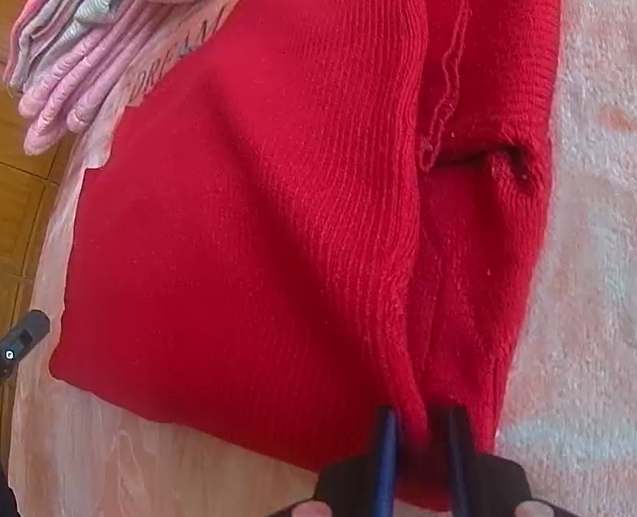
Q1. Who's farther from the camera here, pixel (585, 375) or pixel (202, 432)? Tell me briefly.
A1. Between pixel (585, 375) and pixel (202, 432), the object deeper in the scene is pixel (202, 432).

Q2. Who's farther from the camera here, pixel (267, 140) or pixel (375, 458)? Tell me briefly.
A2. Between pixel (267, 140) and pixel (375, 458), the object deeper in the scene is pixel (267, 140).

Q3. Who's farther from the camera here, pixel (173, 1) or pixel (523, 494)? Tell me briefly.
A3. Between pixel (173, 1) and pixel (523, 494), the object deeper in the scene is pixel (173, 1).

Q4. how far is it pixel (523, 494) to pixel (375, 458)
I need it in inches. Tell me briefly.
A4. A string stretched from pixel (523, 494) to pixel (375, 458) would measure 1.3 inches.

